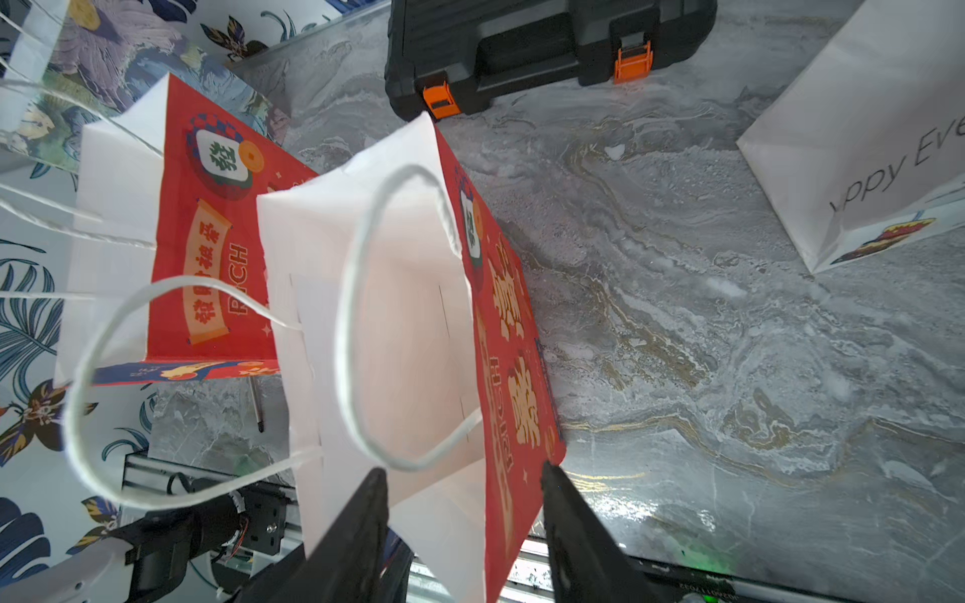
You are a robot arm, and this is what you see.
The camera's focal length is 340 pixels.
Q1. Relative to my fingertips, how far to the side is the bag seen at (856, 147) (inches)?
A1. Right: 11.4 inches.

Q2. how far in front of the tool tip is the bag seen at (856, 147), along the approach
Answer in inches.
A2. 8.4 inches.

